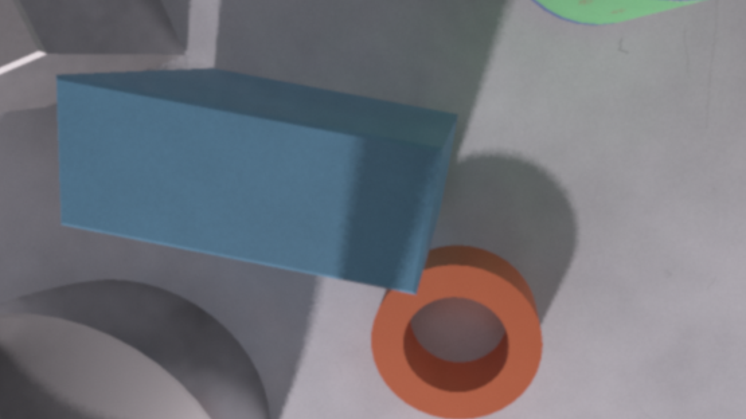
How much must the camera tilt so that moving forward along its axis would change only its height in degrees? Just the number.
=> 18
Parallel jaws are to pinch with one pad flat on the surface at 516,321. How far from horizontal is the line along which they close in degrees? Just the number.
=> 90
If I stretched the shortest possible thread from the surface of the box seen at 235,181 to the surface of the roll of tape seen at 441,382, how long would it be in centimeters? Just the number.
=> 1
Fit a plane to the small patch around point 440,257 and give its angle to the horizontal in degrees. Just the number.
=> 90
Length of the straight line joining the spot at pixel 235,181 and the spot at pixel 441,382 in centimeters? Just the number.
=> 10
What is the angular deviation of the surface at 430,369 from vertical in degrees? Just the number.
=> 0
